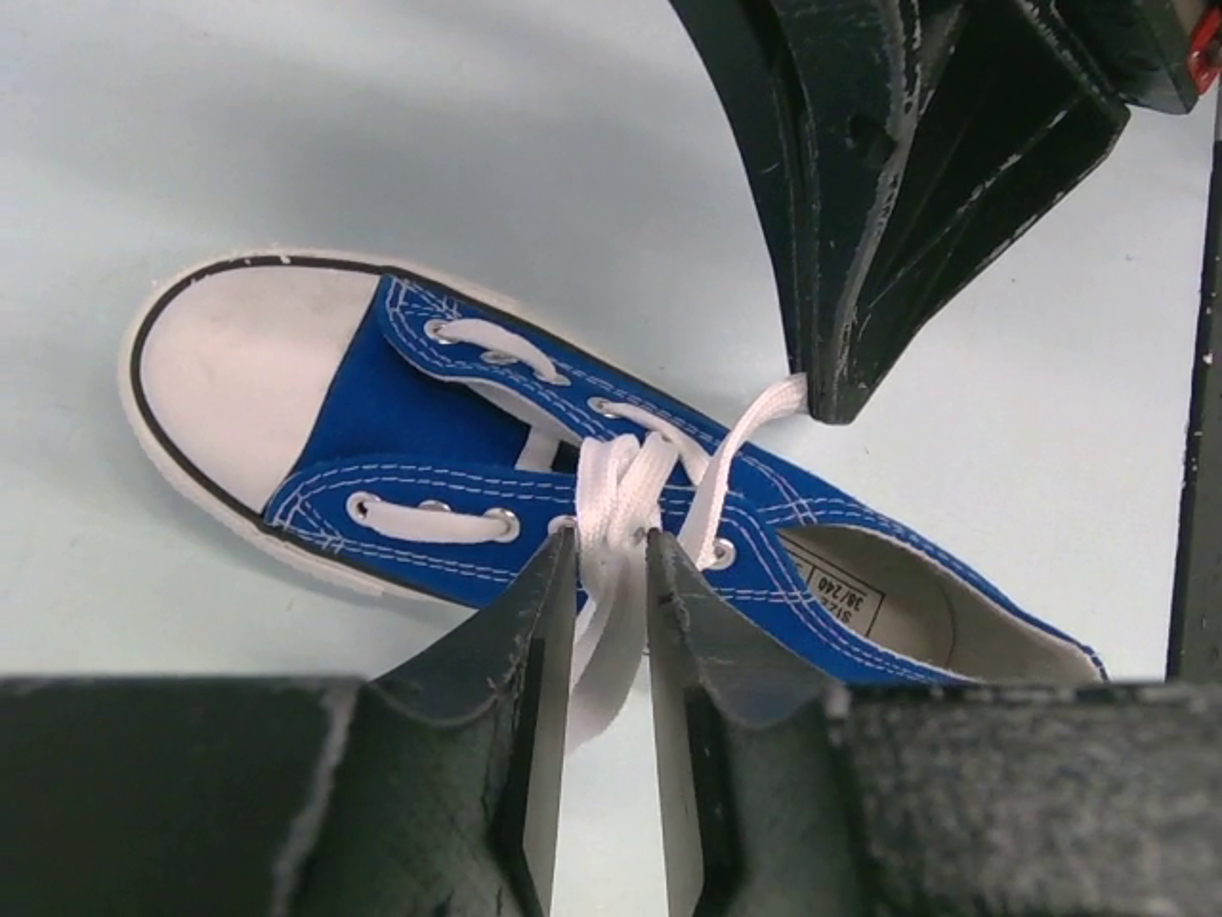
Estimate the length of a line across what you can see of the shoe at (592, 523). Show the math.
Real size ≈ 24.4 cm
Endpoints: (122, 390), (1103, 669)
Size in pixels = √((1103 - 122)² + (669 - 390)²) = 1020 px
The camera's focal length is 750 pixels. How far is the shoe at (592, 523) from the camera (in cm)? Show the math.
Distance = focal length × real size / size in pixels = 750 × 24.4 / 1020 = 17.9 cm
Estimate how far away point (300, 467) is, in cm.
17.9
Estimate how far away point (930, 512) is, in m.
0.262
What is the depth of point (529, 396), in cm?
17.5
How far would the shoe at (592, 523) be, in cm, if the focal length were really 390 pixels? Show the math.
Distance = focal length × real size / size in pixels = 390 × 24.4 / 1020 = 9.3 cm
